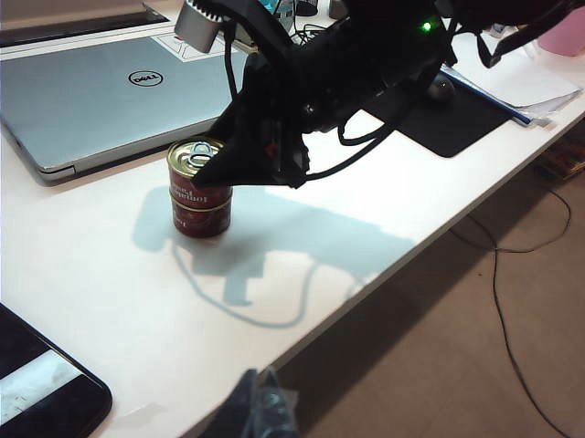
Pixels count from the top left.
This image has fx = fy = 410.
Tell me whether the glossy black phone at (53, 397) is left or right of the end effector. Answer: left
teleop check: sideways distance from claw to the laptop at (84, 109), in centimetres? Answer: left 22.7 cm
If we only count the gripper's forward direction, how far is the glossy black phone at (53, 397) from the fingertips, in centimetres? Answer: approximately 10.3 cm
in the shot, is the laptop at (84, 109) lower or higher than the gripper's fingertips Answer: higher
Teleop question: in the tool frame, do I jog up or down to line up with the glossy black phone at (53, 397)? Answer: down
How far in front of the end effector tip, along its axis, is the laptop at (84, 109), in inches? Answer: approximately 15.1 in
